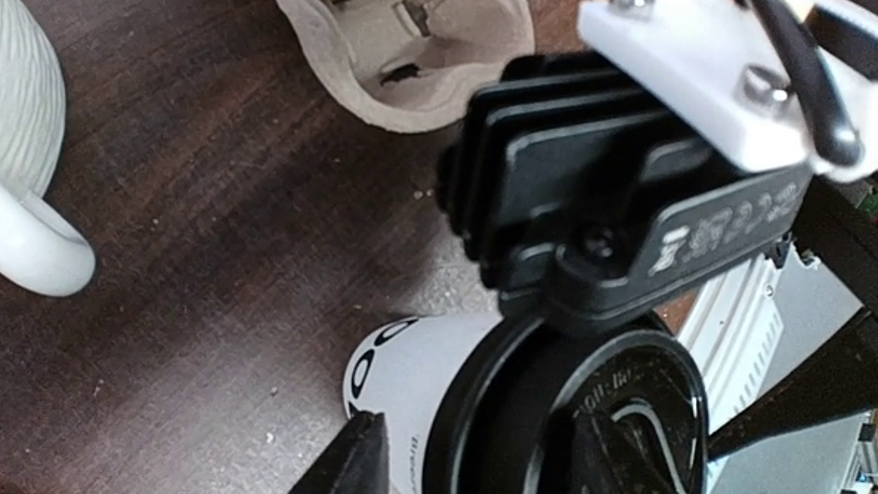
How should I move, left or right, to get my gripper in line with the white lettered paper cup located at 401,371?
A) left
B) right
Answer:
A
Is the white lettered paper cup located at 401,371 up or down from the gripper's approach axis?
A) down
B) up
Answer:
A
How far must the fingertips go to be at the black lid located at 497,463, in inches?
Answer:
0.3 inches
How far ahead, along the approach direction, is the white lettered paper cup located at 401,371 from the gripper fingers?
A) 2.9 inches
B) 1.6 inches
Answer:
B
